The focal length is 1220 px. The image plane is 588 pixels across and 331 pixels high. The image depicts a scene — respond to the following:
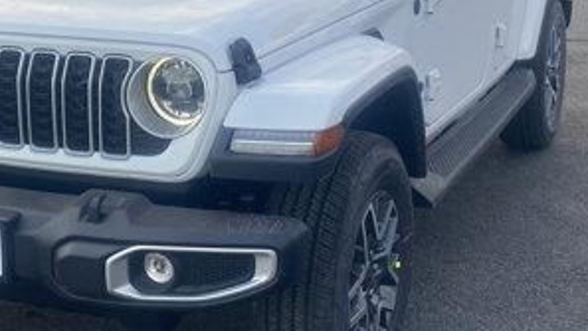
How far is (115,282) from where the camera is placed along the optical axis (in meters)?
3.26

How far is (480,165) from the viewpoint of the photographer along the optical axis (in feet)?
22.5

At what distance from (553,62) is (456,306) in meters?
2.75

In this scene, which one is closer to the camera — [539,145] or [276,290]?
[276,290]

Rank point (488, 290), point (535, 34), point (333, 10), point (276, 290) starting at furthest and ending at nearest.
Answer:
1. point (535, 34)
2. point (488, 290)
3. point (333, 10)
4. point (276, 290)

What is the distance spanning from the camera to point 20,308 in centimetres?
470

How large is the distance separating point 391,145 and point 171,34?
0.85 metres

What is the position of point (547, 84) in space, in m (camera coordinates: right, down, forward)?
(1.42, -0.46, 6.99)

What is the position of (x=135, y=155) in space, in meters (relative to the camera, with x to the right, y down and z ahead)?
(-0.45, -0.03, 3.43)

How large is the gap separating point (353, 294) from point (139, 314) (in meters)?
0.68

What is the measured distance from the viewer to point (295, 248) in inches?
129

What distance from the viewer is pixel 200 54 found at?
3340 mm

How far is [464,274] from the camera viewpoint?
16.9ft

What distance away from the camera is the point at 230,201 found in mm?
3617

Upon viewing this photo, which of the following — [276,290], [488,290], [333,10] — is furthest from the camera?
[488,290]

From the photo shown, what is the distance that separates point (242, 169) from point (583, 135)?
4751 millimetres

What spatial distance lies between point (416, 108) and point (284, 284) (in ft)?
3.43

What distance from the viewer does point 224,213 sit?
3355mm

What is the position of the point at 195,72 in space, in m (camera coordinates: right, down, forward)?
(-0.28, -0.26, 3.40)

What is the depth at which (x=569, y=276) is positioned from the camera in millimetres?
5145

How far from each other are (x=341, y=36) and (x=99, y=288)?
1.26 m

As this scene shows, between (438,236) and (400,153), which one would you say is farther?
(438,236)

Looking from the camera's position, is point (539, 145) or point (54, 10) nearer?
point (54, 10)
